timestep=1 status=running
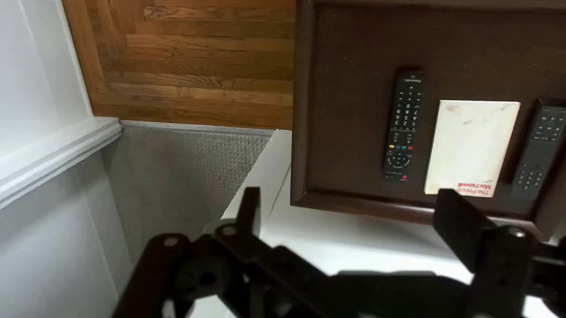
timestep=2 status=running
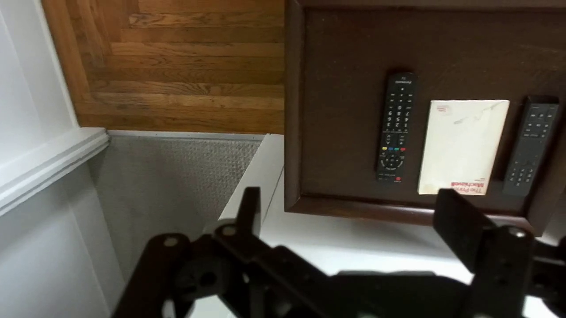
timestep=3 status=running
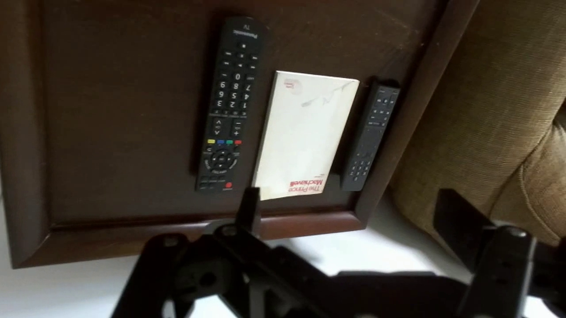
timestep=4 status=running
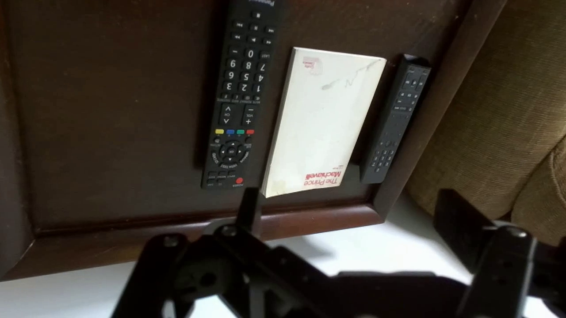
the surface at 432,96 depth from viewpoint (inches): 17.0
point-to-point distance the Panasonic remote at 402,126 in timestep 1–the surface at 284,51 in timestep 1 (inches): 32.8
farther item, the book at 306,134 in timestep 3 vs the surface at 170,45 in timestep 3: book at 306,134 in timestep 3
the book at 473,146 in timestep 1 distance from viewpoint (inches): 22.8
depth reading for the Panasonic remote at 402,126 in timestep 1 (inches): 22.6
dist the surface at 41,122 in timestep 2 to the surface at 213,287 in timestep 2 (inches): 64.9
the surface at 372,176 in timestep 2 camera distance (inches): 25.9
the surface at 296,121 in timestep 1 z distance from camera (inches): 24.3
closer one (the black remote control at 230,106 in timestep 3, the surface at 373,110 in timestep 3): black remote control at 230,106 in timestep 3
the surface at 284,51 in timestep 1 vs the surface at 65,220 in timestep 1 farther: surface at 65,220 in timestep 1
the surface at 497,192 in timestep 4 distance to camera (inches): 23.8
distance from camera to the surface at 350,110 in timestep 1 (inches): 24.2
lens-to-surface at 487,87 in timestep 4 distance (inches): 21.9
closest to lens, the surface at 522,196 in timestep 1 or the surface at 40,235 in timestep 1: surface at 522,196 in timestep 1
